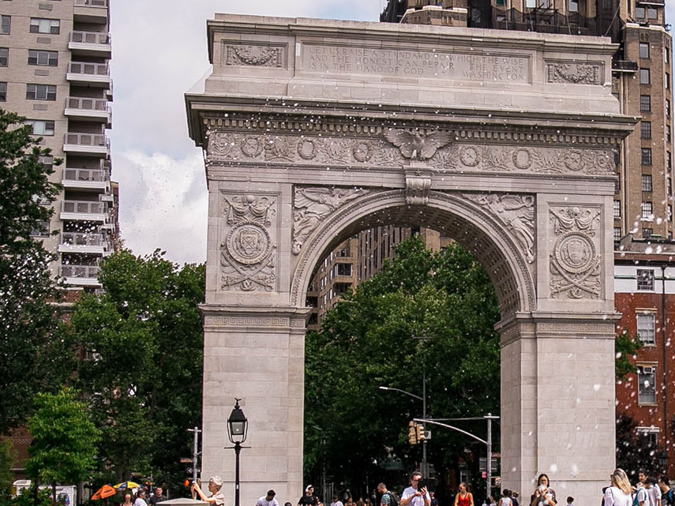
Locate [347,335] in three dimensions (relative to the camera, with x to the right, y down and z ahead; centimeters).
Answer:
(61, 429, 6880)

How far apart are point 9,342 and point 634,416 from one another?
98.6 feet

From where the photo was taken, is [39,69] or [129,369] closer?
[129,369]

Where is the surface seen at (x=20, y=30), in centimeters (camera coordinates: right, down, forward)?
(-1569, -1128, 7182)

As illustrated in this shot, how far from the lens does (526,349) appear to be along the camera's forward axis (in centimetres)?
3070

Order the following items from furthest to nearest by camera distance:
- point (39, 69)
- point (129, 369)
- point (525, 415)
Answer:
1. point (39, 69)
2. point (129, 369)
3. point (525, 415)

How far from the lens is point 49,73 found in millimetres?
71256

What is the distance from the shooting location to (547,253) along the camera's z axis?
102ft

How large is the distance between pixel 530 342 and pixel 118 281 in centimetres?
3332

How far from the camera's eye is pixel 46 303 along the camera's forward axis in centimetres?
3839

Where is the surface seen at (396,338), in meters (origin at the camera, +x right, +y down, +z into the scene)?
(2.72, 3.87, 60.07)

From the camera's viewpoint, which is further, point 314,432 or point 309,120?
point 314,432

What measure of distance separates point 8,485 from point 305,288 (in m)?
24.1

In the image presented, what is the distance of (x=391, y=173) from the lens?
31.2 meters

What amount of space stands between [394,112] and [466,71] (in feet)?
7.85

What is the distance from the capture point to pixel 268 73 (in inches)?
1250

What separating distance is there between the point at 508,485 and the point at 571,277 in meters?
5.20

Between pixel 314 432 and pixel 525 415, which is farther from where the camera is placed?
pixel 314 432

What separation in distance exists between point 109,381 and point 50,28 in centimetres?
2271

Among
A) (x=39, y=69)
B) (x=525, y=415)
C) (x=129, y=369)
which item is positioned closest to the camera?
(x=525, y=415)

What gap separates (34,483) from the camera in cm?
4393

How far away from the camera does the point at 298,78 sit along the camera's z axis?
3162cm

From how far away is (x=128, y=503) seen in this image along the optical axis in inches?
1024
